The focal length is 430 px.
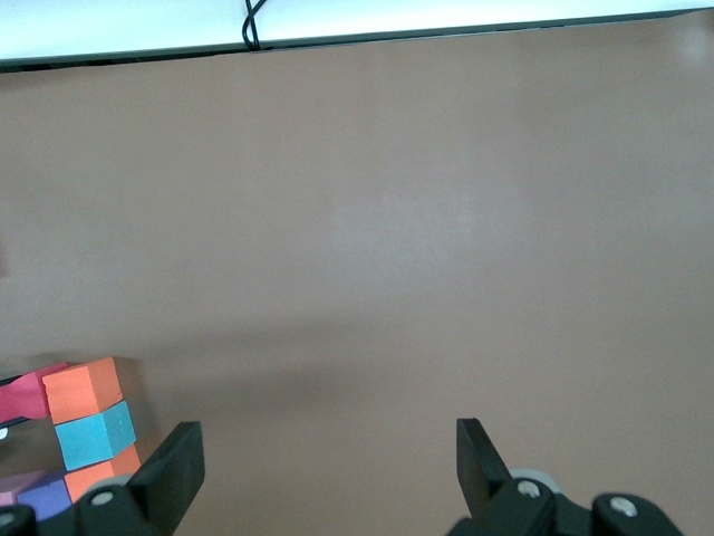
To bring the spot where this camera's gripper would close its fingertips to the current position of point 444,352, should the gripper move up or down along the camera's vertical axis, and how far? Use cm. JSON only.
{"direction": "down", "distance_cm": 5.6}

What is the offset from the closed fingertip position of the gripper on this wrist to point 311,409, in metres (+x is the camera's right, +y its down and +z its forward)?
(-0.056, 0.135, 0.439)

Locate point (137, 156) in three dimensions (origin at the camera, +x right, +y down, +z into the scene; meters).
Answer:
(-0.311, -0.158, 0.600)

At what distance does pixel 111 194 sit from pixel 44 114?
147 mm

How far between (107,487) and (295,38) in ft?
2.041

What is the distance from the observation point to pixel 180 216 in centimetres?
60.1

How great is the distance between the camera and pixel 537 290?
0.611 m

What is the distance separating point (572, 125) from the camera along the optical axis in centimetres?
61.4

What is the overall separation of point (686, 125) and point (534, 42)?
0.249 meters

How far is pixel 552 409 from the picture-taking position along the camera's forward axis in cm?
61.0

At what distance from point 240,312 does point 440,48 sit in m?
0.467

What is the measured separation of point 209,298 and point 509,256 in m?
0.426

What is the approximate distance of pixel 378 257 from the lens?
23.87 inches

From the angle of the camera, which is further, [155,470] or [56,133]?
[56,133]

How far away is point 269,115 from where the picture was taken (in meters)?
0.605

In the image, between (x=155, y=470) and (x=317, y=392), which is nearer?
(x=155, y=470)

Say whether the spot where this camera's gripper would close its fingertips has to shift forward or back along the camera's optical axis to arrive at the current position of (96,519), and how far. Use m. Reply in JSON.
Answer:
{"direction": "back", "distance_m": 0.068}

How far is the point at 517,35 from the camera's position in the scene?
0.613 meters

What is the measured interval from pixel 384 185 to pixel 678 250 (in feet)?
1.424

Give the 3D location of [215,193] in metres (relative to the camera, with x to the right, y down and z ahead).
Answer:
(-0.201, -0.106, 0.602)

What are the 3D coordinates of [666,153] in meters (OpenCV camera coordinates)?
(0.442, -0.167, 0.615)

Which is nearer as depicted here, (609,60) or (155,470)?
(155,470)

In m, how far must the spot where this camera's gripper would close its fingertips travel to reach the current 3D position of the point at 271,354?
0.457

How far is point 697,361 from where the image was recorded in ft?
2.017

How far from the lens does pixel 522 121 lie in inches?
24.10
